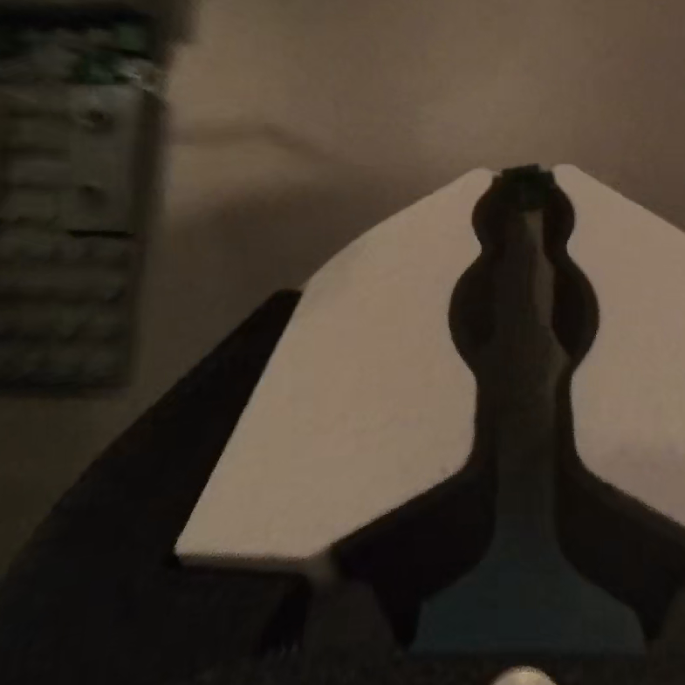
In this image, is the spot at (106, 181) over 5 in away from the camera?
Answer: yes
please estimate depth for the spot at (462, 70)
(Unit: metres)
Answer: about 0.146 m
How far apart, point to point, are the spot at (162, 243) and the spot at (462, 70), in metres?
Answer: about 0.077 m
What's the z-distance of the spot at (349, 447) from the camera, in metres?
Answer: about 0.079 m
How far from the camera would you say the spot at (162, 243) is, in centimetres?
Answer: about 17.1 cm
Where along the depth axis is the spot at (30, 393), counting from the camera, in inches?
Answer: about 7.1 in
